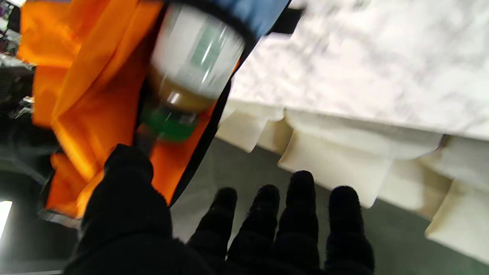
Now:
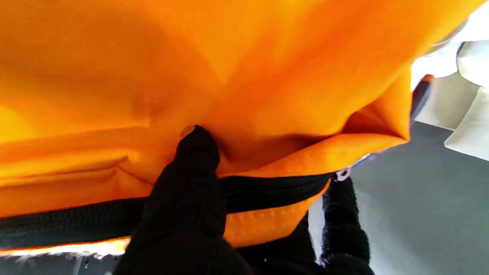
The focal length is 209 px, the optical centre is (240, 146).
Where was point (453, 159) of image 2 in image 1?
[282, 172]
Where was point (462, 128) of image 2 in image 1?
[287, 152]
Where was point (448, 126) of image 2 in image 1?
[281, 151]
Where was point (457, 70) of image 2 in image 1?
[285, 116]
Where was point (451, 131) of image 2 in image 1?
[282, 154]
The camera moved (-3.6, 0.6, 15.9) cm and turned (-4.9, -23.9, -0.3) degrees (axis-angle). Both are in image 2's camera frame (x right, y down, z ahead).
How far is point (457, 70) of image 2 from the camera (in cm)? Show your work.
Same point in image 1: (285, 116)
Lens distortion: too large to triangulate
Depth by eye: about 47.7 cm
